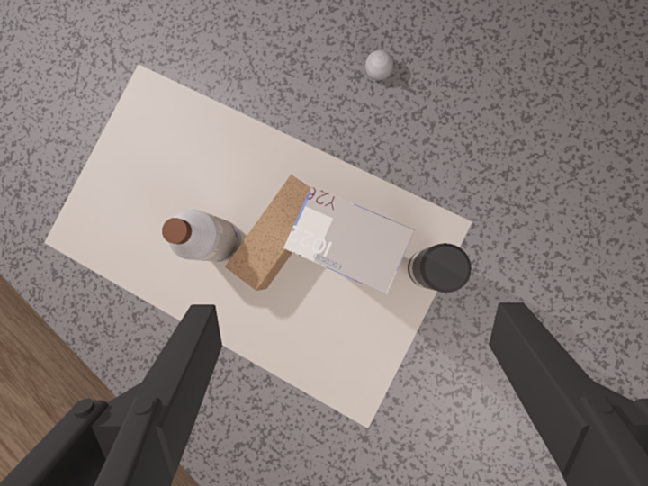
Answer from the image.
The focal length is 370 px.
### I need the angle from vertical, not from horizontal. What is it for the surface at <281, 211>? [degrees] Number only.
90

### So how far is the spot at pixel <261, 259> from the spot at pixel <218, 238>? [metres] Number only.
0.06

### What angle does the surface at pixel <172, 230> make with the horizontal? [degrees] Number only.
0

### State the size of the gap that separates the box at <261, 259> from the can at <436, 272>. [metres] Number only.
0.14

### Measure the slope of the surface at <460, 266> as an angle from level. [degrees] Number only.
0

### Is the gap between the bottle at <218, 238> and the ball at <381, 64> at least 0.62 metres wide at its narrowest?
no

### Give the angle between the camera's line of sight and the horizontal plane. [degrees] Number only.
82

